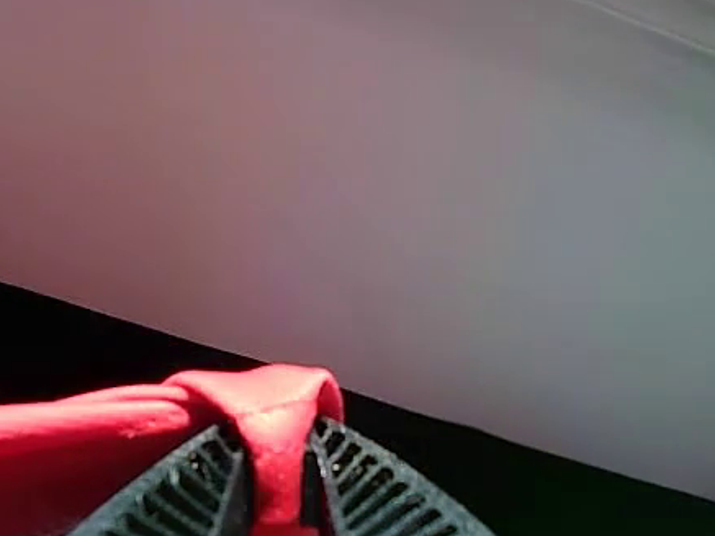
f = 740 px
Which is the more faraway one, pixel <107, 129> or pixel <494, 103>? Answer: pixel <107, 129>
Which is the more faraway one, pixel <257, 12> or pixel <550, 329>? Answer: pixel <550, 329>
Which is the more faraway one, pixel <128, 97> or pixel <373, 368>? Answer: pixel <373, 368>
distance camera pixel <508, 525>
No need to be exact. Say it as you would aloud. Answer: thirty-nine centimetres
